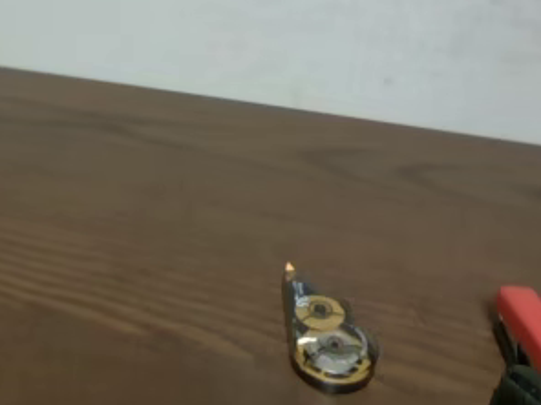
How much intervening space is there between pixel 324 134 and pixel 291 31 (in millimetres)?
106

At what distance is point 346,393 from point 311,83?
14.32 inches

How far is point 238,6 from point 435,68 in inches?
7.83

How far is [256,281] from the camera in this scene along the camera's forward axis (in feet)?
1.265

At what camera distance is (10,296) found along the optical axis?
1.140 feet

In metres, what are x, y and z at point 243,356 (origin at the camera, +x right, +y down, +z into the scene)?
(-0.015, 0.085, 0.330)

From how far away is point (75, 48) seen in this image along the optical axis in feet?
2.057

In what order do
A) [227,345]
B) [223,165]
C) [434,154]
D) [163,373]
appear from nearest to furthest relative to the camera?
[163,373] → [227,345] → [223,165] → [434,154]

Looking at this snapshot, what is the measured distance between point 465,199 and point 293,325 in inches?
8.97

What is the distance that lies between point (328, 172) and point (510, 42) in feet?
0.695

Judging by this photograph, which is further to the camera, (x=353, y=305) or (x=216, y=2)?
(x=216, y=2)

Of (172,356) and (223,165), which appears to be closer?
(172,356)

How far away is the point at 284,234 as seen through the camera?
433 mm

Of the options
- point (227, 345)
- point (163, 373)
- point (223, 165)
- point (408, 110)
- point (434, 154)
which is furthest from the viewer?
point (408, 110)

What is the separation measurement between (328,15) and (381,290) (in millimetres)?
296

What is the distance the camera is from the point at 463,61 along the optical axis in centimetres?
57.3

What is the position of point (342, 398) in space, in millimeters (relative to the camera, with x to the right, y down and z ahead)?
(36, 102, 314)

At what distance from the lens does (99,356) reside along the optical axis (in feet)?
1.039

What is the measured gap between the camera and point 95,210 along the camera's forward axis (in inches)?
17.00

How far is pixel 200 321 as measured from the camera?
34.9cm

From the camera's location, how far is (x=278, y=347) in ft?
1.114

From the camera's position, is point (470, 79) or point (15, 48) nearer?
point (470, 79)

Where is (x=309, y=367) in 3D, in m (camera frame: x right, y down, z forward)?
(0.020, 0.087, 0.319)
